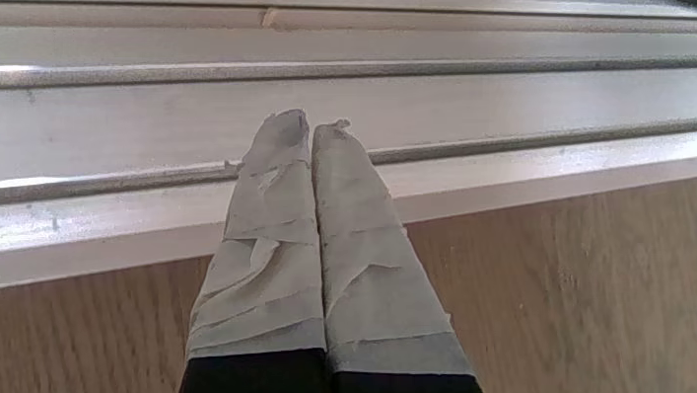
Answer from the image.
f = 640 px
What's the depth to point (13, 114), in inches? 8.7
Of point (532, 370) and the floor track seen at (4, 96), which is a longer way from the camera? point (532, 370)
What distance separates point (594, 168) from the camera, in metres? 0.404
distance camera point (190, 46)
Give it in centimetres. 26.1
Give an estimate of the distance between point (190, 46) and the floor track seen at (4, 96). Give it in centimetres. 7.8
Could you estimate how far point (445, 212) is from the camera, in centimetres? 34.2
